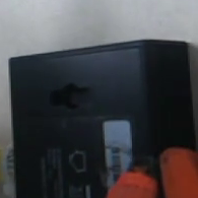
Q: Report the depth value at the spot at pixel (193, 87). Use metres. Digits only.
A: 0.153
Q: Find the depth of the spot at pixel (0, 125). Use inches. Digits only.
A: 8.2
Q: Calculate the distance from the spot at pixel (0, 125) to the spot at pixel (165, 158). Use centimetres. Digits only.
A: 10.6
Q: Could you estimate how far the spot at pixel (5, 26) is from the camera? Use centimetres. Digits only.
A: 20.5
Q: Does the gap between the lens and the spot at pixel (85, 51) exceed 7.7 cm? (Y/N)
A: Y
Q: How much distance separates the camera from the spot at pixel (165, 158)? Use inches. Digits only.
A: 4.6
